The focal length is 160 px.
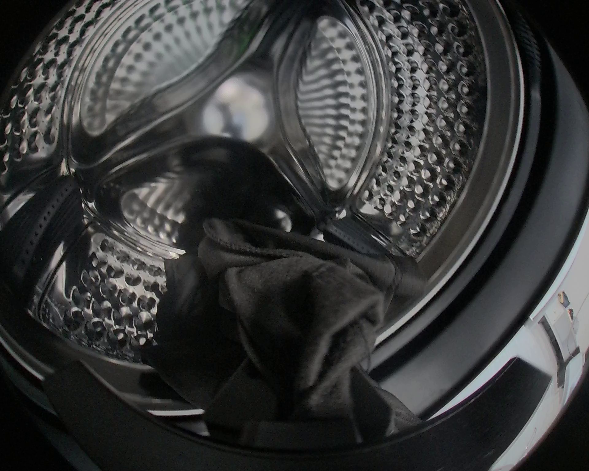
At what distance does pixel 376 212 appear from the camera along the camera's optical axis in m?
0.28

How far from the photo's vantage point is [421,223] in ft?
0.67

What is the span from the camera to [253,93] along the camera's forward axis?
5.49 inches

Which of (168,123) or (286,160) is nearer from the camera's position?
(168,123)

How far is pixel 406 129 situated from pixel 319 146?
0.15 meters

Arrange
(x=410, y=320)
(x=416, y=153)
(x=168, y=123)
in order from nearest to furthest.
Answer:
1. (x=410, y=320)
2. (x=168, y=123)
3. (x=416, y=153)

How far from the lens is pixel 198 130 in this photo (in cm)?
14.2

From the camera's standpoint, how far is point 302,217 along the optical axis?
0.964 ft

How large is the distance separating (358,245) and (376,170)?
0.16 metres

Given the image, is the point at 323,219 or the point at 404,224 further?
the point at 323,219

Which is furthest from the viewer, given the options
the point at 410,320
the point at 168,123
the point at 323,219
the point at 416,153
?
the point at 323,219

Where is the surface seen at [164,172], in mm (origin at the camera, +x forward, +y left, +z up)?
(160, 164, 79)

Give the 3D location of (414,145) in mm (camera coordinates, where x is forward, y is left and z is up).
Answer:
(194, -191, 143)

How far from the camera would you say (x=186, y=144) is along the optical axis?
0.481ft

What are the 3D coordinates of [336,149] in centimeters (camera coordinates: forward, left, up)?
(25.4, -7.5, 15.0)

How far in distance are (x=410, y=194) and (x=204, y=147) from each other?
11.90 inches

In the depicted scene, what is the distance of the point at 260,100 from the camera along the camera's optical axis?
5.77 inches

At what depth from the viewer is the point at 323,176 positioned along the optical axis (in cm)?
26.7

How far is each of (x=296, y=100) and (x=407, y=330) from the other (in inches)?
10.63

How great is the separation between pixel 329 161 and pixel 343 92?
0.12 metres

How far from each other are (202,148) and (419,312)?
0.27 metres

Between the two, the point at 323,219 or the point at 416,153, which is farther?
the point at 323,219

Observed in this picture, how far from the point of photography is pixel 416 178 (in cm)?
20.6
